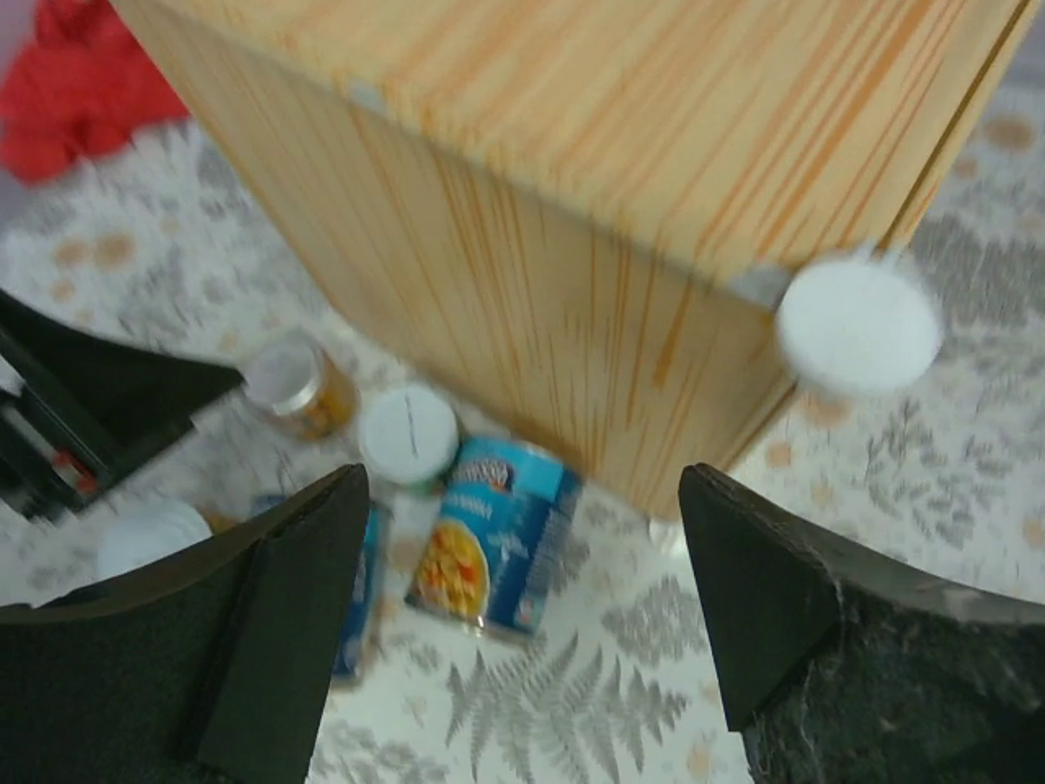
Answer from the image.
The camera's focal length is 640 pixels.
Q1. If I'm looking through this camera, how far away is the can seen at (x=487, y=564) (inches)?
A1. It's roughly 14.3 in from the lens.

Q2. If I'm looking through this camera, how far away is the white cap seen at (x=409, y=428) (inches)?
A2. It's roughly 16.2 in from the lens.

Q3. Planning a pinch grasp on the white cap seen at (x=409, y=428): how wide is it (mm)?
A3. It's about 64 mm across.

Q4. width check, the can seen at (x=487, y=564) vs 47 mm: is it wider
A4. yes

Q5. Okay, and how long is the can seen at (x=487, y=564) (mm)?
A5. My estimate is 108 mm.

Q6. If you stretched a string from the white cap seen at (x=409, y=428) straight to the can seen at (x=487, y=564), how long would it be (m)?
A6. My estimate is 0.103 m.

